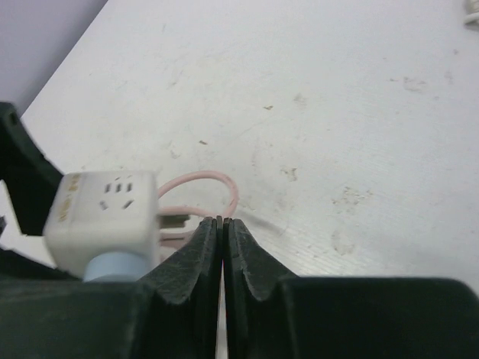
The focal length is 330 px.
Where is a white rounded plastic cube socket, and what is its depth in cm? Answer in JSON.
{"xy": [103, 219], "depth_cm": 18.1}
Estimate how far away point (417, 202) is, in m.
0.302
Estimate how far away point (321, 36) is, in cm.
42.3
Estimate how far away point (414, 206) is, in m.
0.302
